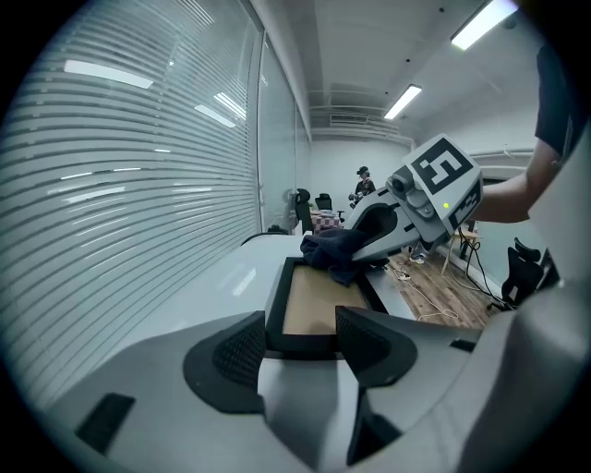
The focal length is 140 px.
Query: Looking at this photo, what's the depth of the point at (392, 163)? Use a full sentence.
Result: Along the camera's viewing axis, the point at (392, 163) is 318.0 centimeters out.
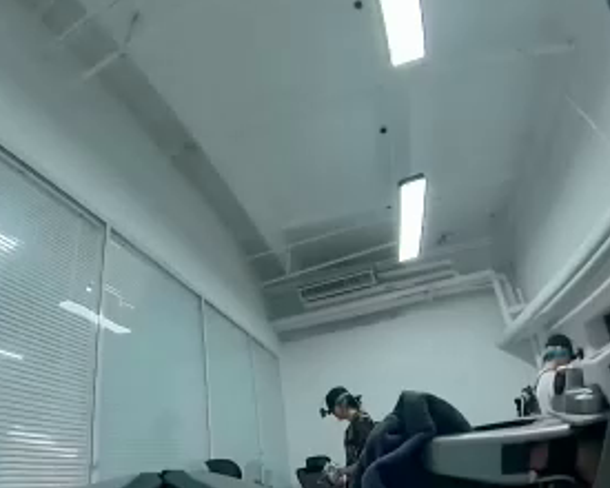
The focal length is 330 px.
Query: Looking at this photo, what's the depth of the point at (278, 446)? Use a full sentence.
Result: Along the camera's viewing axis, the point at (278, 446) is 339.3 centimeters out.
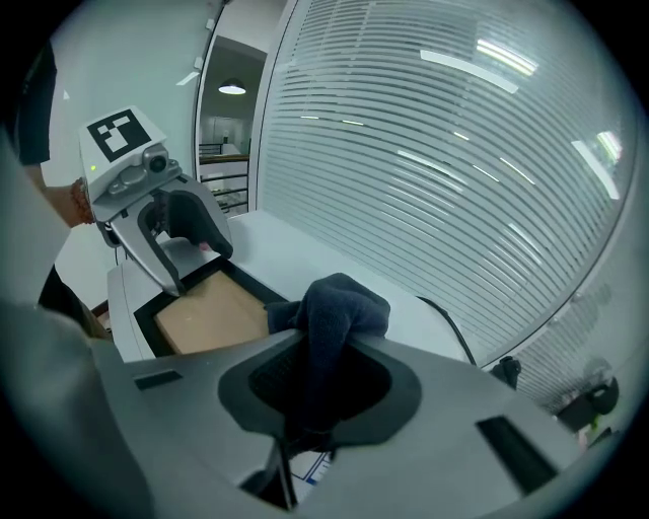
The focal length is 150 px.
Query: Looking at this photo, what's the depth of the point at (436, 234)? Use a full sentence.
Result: Along the camera's viewing axis, the point at (436, 234) is 32.2 centimeters out.
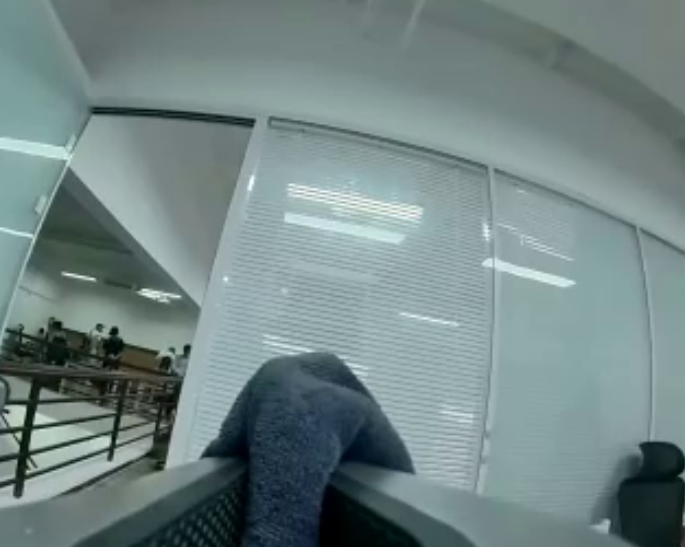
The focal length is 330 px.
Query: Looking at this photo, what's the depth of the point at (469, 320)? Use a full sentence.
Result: Along the camera's viewing axis, the point at (469, 320) is 133.8 centimeters out.
